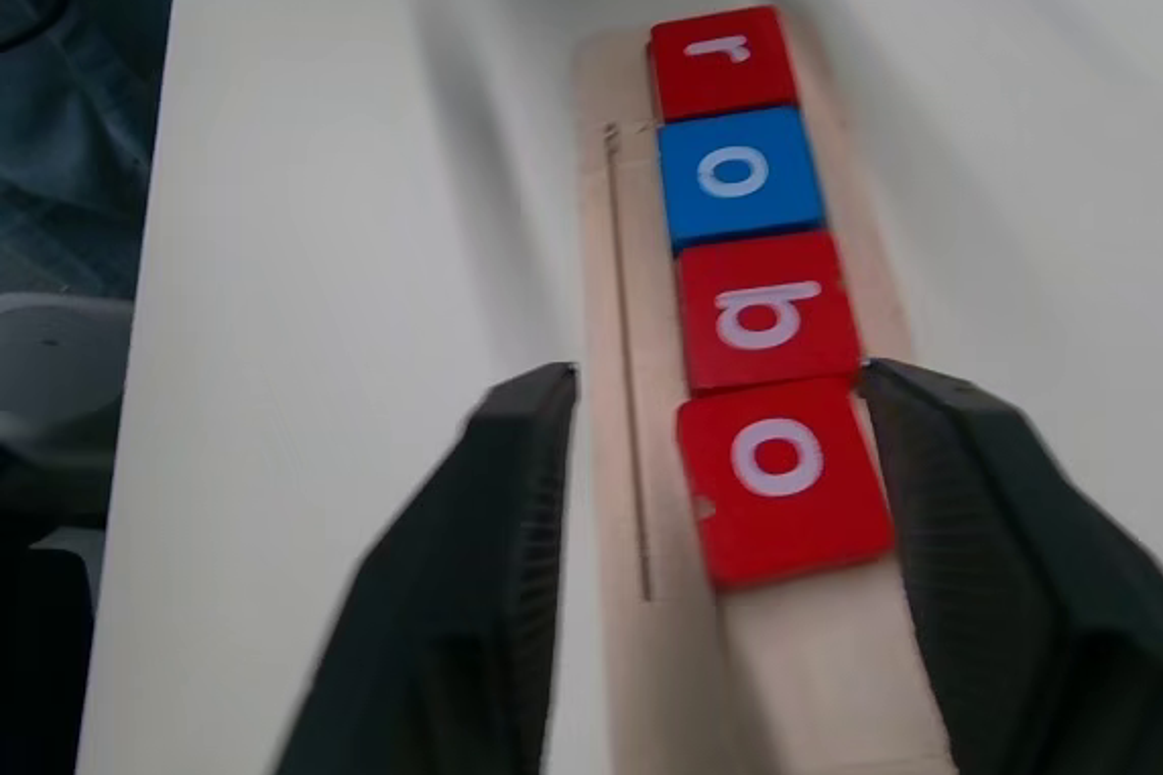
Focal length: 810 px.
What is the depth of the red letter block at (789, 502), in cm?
13.4
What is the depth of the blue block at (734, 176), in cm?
16.3
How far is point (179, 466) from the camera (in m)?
0.17
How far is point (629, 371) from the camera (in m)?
0.15
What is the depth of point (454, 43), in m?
0.21
